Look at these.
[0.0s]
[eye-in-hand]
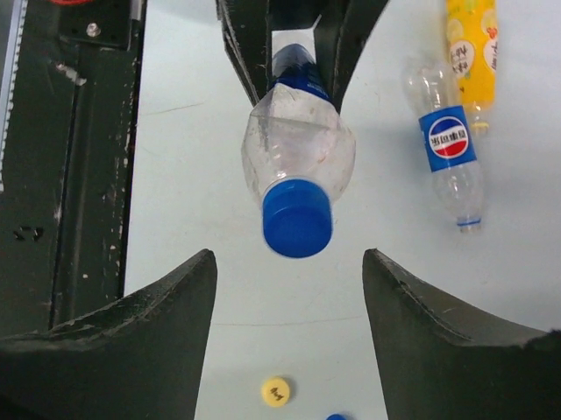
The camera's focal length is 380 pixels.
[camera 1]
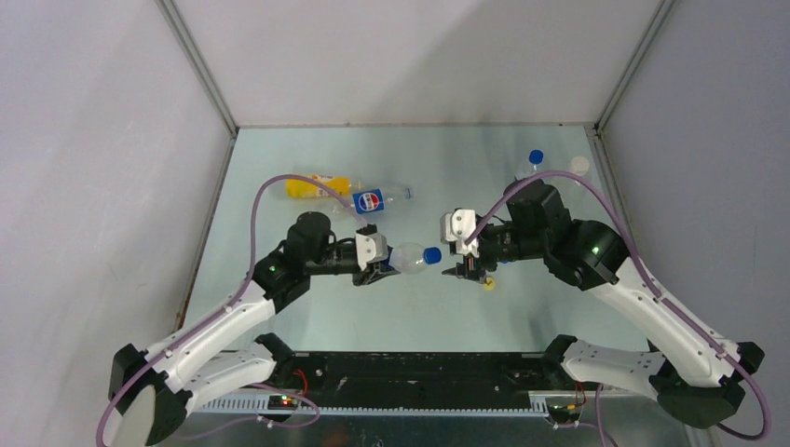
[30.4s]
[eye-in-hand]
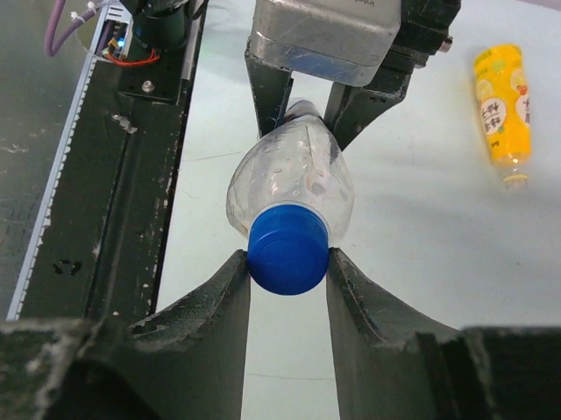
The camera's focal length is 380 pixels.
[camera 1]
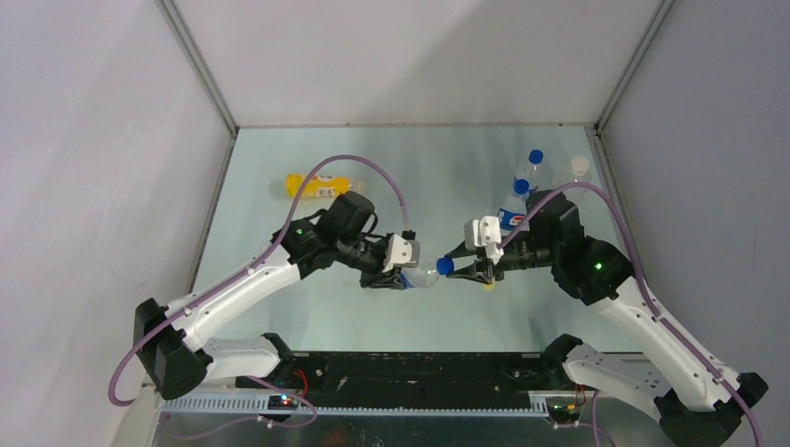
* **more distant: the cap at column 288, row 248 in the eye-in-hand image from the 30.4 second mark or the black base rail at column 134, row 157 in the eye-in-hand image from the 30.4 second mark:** the black base rail
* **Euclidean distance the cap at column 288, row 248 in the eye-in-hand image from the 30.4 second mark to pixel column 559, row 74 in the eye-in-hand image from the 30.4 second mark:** 75.8 cm
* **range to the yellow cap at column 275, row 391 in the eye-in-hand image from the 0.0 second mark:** 41.5 cm
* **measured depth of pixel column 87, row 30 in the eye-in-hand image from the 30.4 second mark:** 49.8 cm
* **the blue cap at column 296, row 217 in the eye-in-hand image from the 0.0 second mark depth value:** 15.2 cm
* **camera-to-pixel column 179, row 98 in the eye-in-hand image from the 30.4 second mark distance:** 48.4 cm
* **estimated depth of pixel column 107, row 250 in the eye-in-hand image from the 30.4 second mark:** 40.3 cm
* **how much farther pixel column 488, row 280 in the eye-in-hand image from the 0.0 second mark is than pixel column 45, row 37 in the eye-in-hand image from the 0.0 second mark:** 10.2 cm
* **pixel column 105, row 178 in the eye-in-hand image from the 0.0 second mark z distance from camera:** 41.2 cm
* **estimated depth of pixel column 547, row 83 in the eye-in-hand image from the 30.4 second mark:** 63.5 cm
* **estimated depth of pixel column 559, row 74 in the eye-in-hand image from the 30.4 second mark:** 65.0 cm
